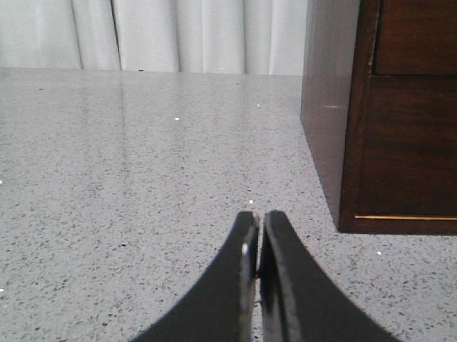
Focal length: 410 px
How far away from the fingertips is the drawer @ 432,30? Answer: About 19.3cm
